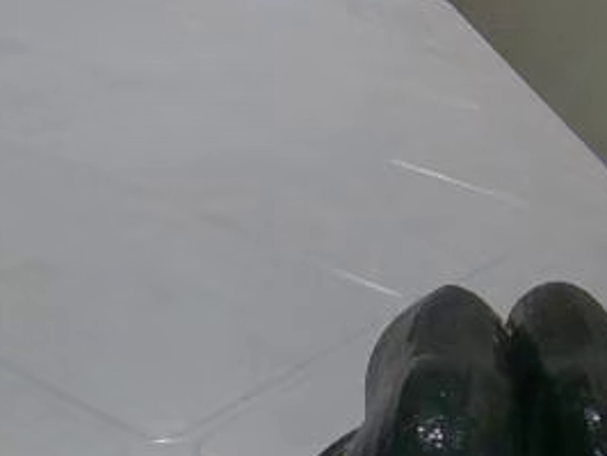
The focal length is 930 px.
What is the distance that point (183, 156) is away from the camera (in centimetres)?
43.8

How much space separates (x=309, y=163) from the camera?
1.445 feet

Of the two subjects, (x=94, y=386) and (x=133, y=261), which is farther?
(x=133, y=261)

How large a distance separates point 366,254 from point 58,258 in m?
0.111

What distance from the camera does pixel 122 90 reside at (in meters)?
0.517

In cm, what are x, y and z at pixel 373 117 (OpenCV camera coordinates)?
(3.9, -6.0, 51.2)

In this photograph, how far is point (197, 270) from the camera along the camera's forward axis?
13.40 inches

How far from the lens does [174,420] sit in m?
0.260

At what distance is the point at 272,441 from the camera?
0.832 feet

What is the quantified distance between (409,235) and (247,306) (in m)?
0.086

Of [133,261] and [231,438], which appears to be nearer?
[231,438]

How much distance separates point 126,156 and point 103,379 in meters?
0.174

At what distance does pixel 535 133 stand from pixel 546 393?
0.447m

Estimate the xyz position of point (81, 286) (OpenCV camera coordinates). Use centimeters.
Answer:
(-7.4, 2.0, 32.4)

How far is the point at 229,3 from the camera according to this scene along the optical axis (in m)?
0.815

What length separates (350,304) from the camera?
323 millimetres

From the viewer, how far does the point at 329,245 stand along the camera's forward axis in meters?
0.364

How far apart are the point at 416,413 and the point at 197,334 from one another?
23.6 centimetres

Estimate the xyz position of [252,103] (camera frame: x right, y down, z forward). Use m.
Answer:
(-0.027, -0.067, 0.516)

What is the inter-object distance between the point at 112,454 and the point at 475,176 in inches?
9.76
